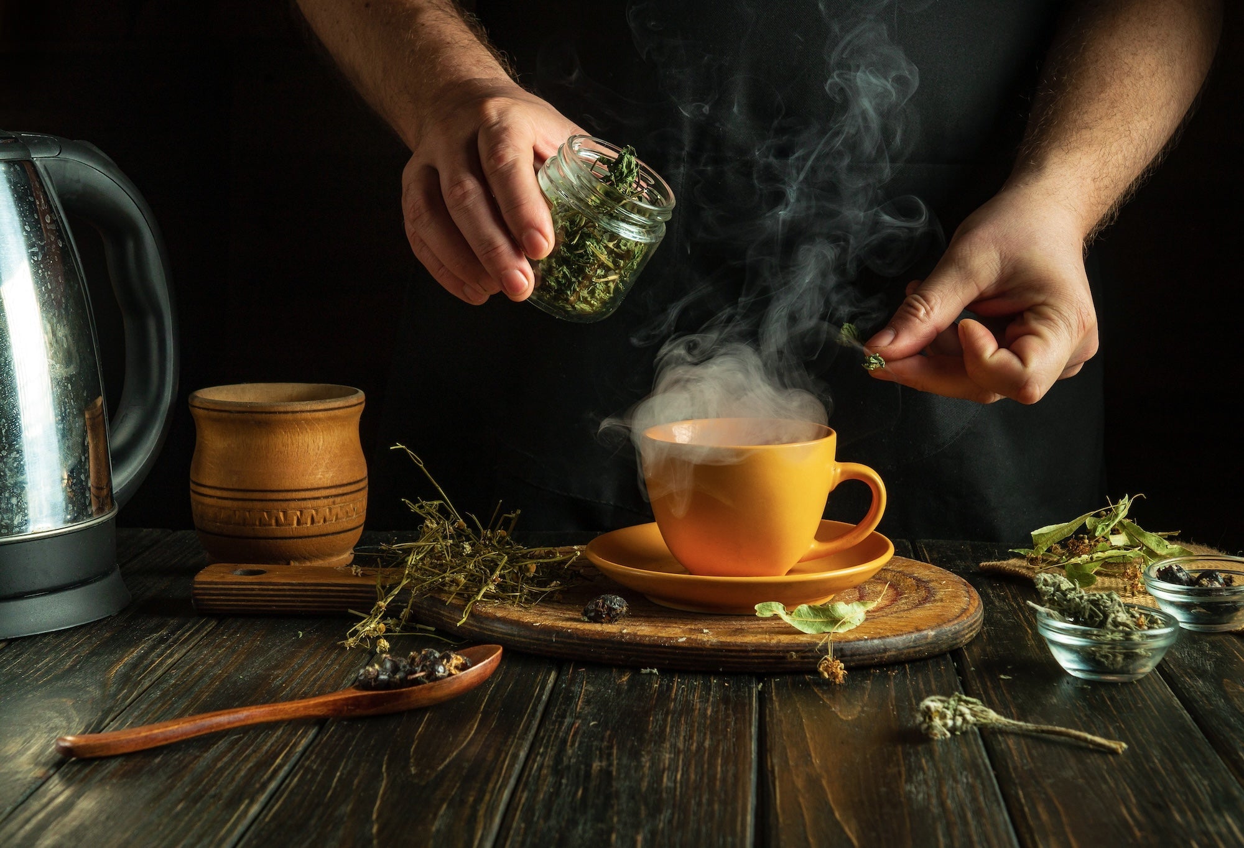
Operator: Find the true width of the yellow ceramic cup.
Robot: 0.077 meters
Operator: Length of the yellow saucer (longest side)?
Robot: 0.141 meters
Operator: Guess the length of the yellow ceramic cup.
Robot: 0.118 meters
Operator: How long is the wooden spoon in reality?
Robot: 0.188 meters
Operator: How big is the glass jar at x=596, y=230 along its longest side?
Robot: 0.086 meters
Operator: how far apart the wooden spoon at x=291, y=709 and the yellow ceramic cup at x=749, y=492
Robot: 0.241 meters
